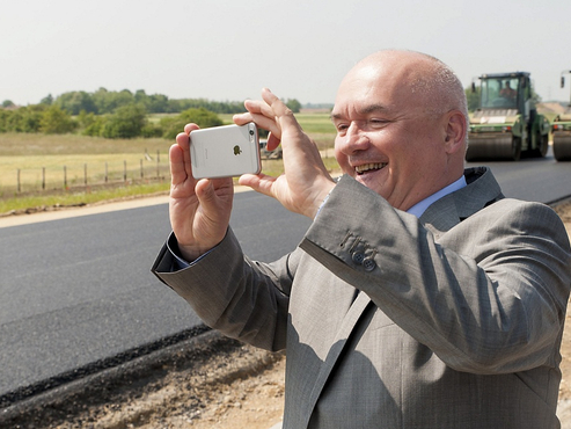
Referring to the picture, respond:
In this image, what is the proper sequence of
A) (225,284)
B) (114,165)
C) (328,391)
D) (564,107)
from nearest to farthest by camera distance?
(328,391), (225,284), (564,107), (114,165)

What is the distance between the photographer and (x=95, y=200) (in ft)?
55.1

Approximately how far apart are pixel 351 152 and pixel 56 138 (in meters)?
75.2

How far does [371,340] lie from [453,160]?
0.49m

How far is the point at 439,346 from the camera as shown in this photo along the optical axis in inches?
52.4

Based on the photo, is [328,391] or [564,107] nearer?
[328,391]

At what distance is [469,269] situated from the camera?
133 centimetres

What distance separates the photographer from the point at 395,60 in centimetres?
165

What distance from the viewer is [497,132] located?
2176 cm

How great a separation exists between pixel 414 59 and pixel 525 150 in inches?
919

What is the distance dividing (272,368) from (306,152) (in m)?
4.05

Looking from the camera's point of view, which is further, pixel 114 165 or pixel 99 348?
pixel 114 165

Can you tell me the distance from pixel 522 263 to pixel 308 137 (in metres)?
0.49

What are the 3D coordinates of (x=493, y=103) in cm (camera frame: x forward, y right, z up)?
(2294, 634, 337)

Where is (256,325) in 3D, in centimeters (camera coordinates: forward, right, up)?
(211, -8, -31)

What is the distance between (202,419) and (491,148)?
18.9 meters

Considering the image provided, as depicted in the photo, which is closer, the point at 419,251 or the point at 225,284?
the point at 419,251

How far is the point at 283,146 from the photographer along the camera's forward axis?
56.7 inches

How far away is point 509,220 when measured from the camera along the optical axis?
153cm

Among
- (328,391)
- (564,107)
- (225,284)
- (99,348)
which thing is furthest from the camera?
(564,107)

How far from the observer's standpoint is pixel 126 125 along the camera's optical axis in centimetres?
7308

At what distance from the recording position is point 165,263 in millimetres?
1938

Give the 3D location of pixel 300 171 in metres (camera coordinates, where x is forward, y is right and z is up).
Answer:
(1.42, 0.03, 0.08)
